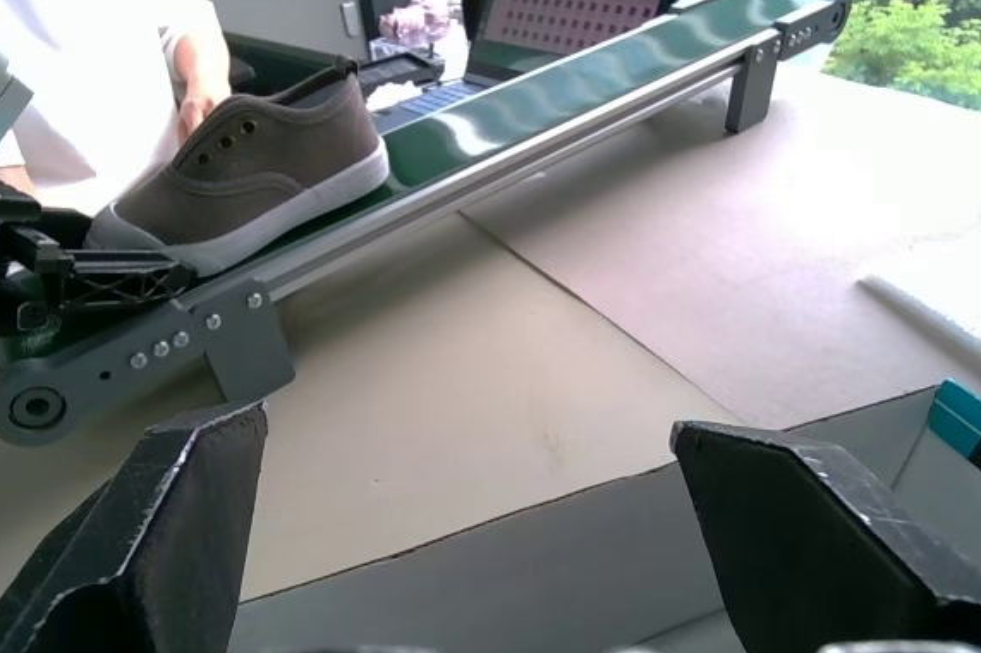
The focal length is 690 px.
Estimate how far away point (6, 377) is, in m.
0.282
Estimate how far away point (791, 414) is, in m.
0.311
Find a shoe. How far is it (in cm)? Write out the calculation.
Position in the image: (270, 164)
Opposite edges: (203, 122), (267, 243)
Size in the image = √((267 − 203)² + (243 − 122)²) = 137 px
Physical size ≈ 6.1 cm
Distance = focal length × physical size / size in the image = 690 × 6.1 / 137 = 30.7 cm
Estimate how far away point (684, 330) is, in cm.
36.4
